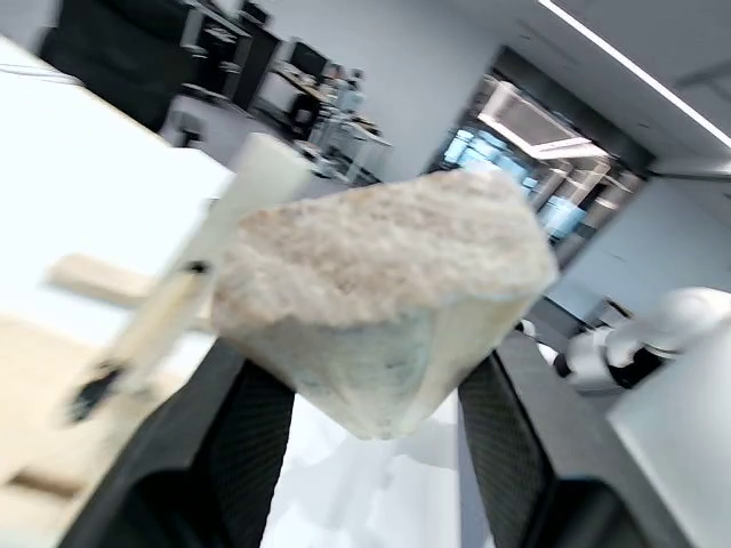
Determine the distance from pixel <267, 454> to pixel <75, 308>.
A) 3.110 meters
B) 0.717 meters
C) 0.344 meters
D) 1.493 meters
C
Find the distance between pixel <75, 308> and the camera.
A) 0.524 meters
B) 0.112 meters
C) 0.314 meters
D) 0.188 meters
C
quick q: pixel <39, 223> under 0.2 meters from the cam?
A) Yes
B) No
B
How far back from the lens is pixel <479, 462>?
A) 0.023 meters
B) 0.042 meters
C) 0.076 meters
C
Depth difference? pixel <111, 235> vs. pixel <119, 305>.
A) 0.140 meters
B) 0.070 meters
C) 0.035 meters
B
Pixel <278, 409> from pixel <39, 223>, distance?
A) 0.887 meters
B) 0.454 meters
C) 0.119 meters
D) 0.233 meters
B
Estimate how far pixel <119, 305> lies from pixel <111, 235> in the physical scene.
A) 0.123 meters
B) 0.180 meters
A
Find the depth of pixel <278, 409>.
A) 0.079 meters
B) 0.020 meters
C) 0.010 meters
D) 0.040 meters
A
